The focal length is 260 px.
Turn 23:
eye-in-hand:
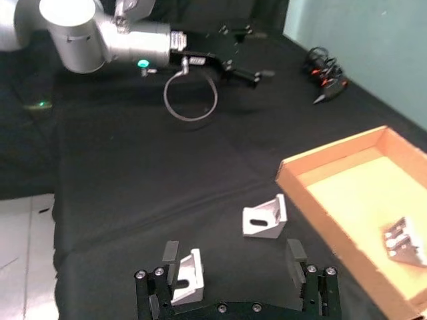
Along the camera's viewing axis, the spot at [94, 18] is 31.4 cm out.
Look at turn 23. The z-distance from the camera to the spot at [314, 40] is 100.9 cm.
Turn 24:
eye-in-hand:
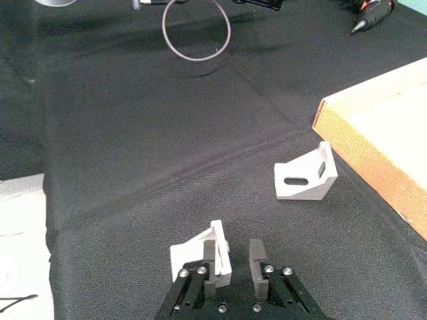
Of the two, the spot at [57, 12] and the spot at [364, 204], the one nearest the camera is the spot at [364, 204].
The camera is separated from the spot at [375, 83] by 26.7 cm.
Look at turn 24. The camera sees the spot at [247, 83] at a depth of 33.0 cm.
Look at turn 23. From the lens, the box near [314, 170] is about 37.6 cm away.
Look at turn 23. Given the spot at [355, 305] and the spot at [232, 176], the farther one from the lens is the spot at [232, 176].
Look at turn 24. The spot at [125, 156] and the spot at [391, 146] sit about 26.9 cm from each other.
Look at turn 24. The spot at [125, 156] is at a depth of 26.3 cm.
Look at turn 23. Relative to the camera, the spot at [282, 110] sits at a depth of 48.1 cm.
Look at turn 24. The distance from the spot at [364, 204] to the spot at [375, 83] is 12.9 cm.
